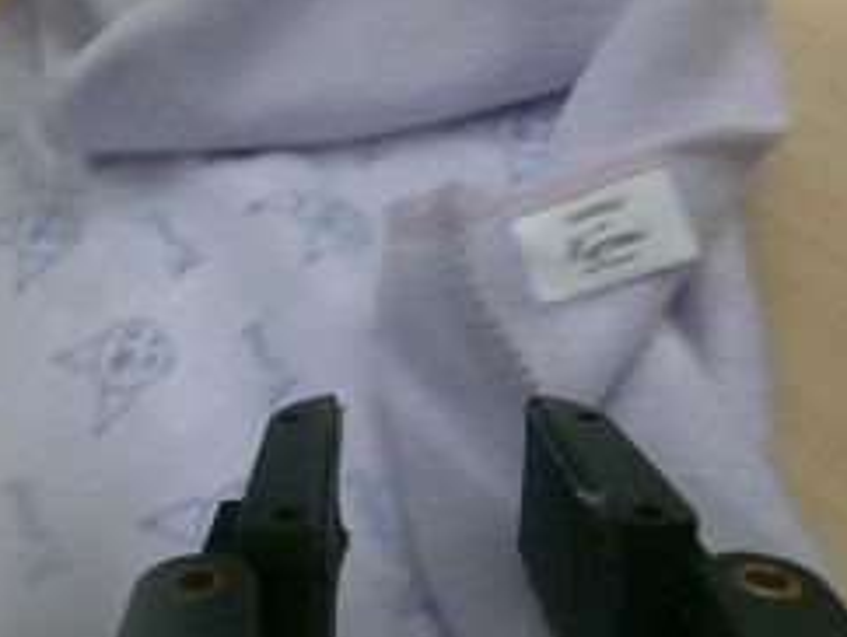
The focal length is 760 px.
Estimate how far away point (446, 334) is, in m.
0.139
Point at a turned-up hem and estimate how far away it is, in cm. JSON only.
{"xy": [432, 456], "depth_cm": 13.1}
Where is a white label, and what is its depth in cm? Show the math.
Position in the image: (603, 236)
Endpoints: (521, 265), (683, 208)
Size in pixels = sqrt((683 - 521)**2 + (265 - 208)**2) = 172 px
Actual size ~ 3.0 cm
Distance from the camera = focal length * actual size / size in pixels = 760 * 3.0 / 172 = 13.3 cm
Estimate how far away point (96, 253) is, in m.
0.187
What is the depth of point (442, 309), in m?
0.140
